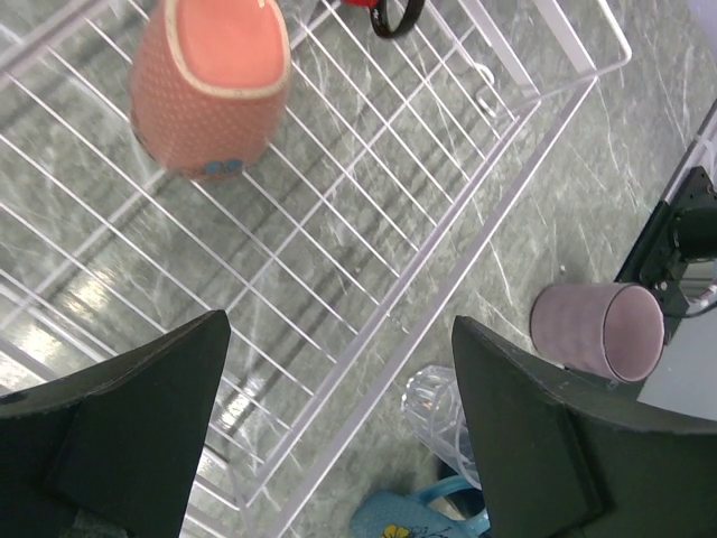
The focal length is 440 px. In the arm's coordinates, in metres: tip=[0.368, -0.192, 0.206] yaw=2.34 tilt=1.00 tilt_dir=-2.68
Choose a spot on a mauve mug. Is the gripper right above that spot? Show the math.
Mauve mug: at (601, 330)
Where the gripper would land: (241, 307)
Offset right in the picture ≈ 0.288 m
Offset up in the picture ≈ -0.019 m
Picture right, in the arm's axes = (cos(yaw), sin(yaw)) = (cos(2.34), sin(2.34)) = (-0.696, 0.718)
Picture up, in the arm's axes = (-sin(yaw), cos(yaw)) = (-0.718, -0.696)
Move = offset right · picture right + offset up · picture up = 0.288 · (-0.696, 0.718) + (-0.019) · (-0.718, -0.696) = (-0.187, 0.220) m
Target = tip + move = (0.368, -0.192) + (-0.187, 0.220) = (0.181, 0.028) m
Length of the move = √((-0.187)² + 0.220²) = 0.289 m
Lined up (within 0.02 m)? 0.289 ≥ 0.02, so no
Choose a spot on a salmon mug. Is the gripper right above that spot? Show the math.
Salmon mug: at (213, 61)
Where the gripper would land: (241, 307)
Offset right in the picture ≈ -0.040 m
Offset up in the picture ≈ 0.103 m
Picture right, in the arm's axes = (cos(yaw), sin(yaw)) = (cos(2.34), sin(2.34)) = (-0.696, 0.718)
Picture up, in the arm's axes = (-sin(yaw), cos(yaw)) = (-0.718, -0.696)
Move = offset right · picture right + offset up · picture up = -0.040 · (-0.696, 0.718) + 0.103 · (-0.718, -0.696) = (-0.046, -0.100) m
Target = tip + move = (0.368, -0.192) + (-0.046, -0.100) = (0.322, -0.292) m
Length of the move = √((-0.046)² + (-0.100)²) = 0.110 m
Lined up (within 0.02 m)? 0.110 ≥ 0.02, so no
